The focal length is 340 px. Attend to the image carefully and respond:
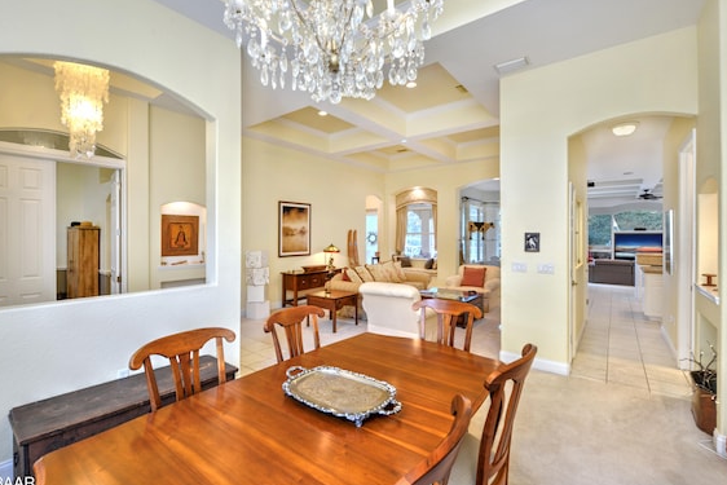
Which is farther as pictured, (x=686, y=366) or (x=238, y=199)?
(x=686, y=366)

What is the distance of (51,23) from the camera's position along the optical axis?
2.02 metres

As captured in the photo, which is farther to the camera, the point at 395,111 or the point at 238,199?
the point at 395,111

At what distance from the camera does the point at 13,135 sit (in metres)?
3.30

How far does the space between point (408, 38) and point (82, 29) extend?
2178mm

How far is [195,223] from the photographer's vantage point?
530 centimetres

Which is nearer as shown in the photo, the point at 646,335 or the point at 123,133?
the point at 123,133

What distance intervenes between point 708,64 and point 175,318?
4.57m

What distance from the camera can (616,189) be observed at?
411 inches

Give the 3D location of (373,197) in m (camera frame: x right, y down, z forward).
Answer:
(0.24, -1.29, 9.65)

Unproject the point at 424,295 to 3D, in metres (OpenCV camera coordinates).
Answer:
(0.99, 0.86, 5.74)

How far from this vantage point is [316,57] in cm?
222

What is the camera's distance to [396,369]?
6.08ft

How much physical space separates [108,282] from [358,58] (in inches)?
180

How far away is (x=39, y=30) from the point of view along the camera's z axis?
1.98 m

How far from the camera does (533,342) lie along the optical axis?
3829mm

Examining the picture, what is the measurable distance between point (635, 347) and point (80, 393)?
588cm

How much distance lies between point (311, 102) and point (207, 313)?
2.92 m

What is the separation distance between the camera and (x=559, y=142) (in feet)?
11.8

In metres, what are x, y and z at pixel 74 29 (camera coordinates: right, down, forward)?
(-1.92, -1.41, 2.11)

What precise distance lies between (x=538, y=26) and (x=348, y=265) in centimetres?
615

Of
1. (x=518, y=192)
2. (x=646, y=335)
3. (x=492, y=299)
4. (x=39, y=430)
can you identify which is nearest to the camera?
(x=39, y=430)

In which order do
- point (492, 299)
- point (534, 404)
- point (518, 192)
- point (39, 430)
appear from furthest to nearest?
point (492, 299)
point (518, 192)
point (534, 404)
point (39, 430)
